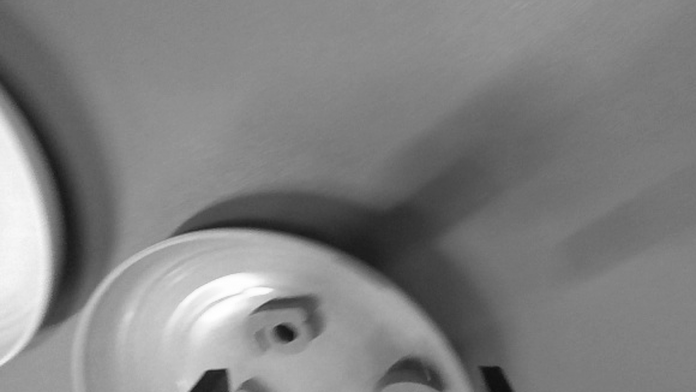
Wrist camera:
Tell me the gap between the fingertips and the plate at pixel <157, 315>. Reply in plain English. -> Distance from the fingertips to the plate at pixel <157, 315>: 106 millimeters.
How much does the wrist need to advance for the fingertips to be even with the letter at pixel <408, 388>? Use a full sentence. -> In the gripper's forward direction, the gap from the tips to the letter at pixel <408, 388> measures 29 millimeters.
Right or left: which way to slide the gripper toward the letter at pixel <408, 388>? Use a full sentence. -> To bring the tool in line with the letter at pixel <408, 388>, nudge it right.
